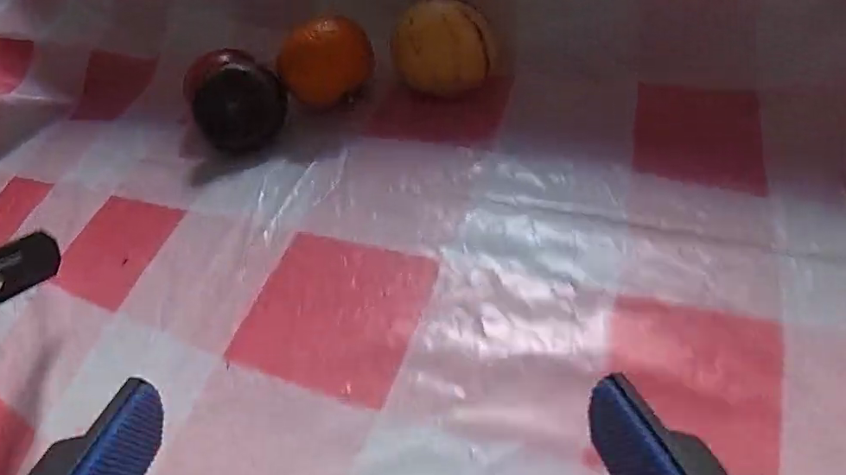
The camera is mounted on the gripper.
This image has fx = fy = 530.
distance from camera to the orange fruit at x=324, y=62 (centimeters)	22.2
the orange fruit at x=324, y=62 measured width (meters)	0.042
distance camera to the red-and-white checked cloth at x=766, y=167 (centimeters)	16.8
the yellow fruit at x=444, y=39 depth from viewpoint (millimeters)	210
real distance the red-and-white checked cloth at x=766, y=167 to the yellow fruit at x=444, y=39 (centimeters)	14.4
